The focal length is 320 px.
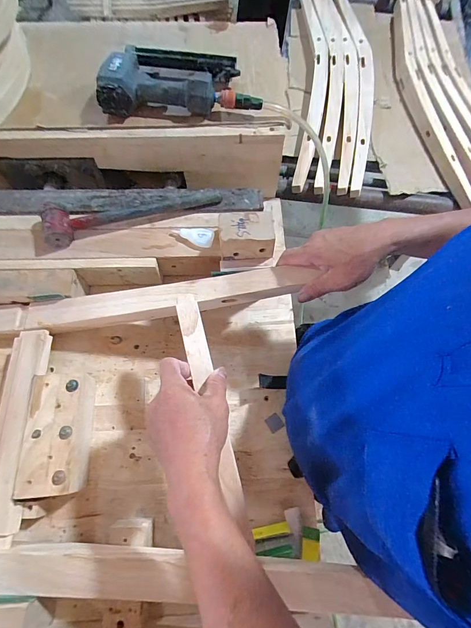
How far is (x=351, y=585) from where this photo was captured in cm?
32.7

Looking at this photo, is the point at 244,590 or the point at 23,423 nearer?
the point at 244,590

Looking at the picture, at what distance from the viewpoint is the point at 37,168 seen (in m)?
0.645

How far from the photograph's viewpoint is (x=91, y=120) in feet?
1.891

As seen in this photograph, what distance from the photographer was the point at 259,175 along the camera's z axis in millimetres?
692

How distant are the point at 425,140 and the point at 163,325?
3.072 ft

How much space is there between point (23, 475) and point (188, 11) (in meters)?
2.569

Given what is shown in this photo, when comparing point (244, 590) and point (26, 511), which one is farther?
point (26, 511)

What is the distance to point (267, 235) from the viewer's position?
45.1cm

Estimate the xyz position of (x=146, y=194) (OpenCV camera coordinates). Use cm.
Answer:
(-17.0, -22.8, 60.8)

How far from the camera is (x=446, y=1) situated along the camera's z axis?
1237mm

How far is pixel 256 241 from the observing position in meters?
0.454

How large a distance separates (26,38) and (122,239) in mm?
469

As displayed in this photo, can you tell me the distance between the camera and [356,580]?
0.329 m

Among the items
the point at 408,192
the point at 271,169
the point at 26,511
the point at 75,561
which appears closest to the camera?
the point at 75,561

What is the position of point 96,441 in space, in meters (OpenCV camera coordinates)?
(-0.231, 0.212, 0.537)

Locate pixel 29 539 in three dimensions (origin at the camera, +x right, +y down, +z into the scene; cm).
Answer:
(-30.4, 33.3, 48.0)

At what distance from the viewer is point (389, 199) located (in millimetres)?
924

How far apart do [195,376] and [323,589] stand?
0.851 feet

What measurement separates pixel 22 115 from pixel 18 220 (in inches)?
7.59

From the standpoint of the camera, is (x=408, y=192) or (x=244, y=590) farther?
(x=408, y=192)

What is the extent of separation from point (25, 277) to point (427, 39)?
144.8cm

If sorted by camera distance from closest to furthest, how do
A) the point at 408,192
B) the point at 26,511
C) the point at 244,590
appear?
the point at 244,590 → the point at 26,511 → the point at 408,192
